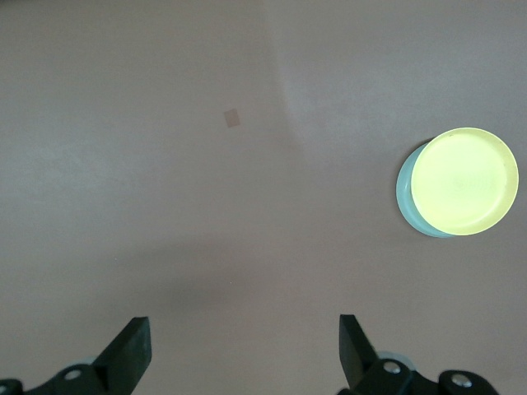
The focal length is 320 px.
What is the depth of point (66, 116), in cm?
57.4
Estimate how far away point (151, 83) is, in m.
0.566
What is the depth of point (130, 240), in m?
0.597
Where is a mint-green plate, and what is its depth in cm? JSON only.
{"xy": [403, 194], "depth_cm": 56.6}
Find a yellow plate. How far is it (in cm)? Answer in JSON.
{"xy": [463, 182], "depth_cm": 55.6}
